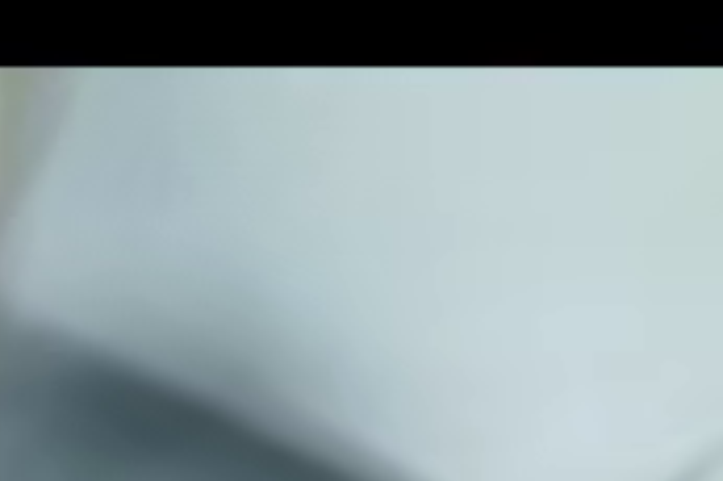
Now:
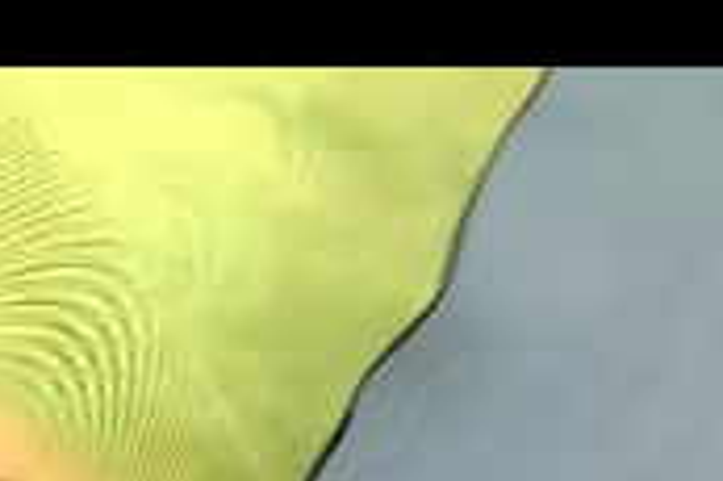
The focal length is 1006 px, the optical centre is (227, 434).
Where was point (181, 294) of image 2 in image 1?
out of view
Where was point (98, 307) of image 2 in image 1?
out of view
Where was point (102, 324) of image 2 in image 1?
out of view
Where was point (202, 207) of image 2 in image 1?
out of view
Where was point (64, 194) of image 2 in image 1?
out of view
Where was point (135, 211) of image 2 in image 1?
out of view
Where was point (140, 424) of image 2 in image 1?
out of view
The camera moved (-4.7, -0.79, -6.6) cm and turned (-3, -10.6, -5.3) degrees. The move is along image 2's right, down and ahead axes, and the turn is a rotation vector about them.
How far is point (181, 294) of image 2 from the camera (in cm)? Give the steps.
In image 1: out of view, so can't triangulate
Depth ≈ 24.3 cm
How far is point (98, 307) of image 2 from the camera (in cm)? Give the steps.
In image 1: out of view, so can't triangulate
Depth ≈ 23.7 cm
